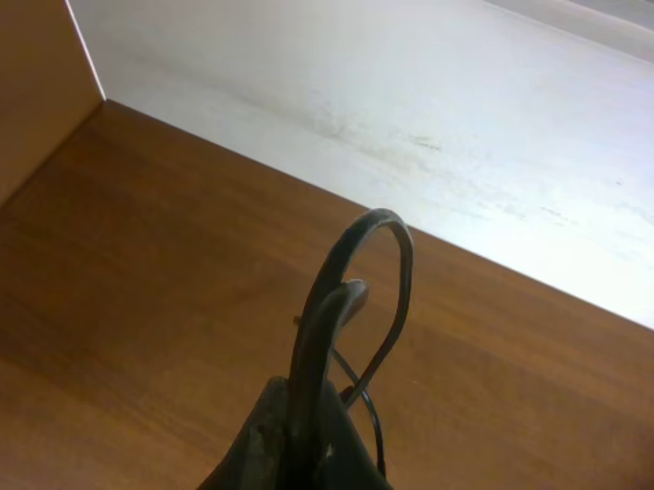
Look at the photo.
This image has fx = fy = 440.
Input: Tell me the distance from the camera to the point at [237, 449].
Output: 6.4 centimetres
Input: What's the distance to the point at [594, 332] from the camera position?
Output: 67.7 centimetres
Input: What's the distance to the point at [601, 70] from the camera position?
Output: 42.0 centimetres
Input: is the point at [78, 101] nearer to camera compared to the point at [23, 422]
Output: no
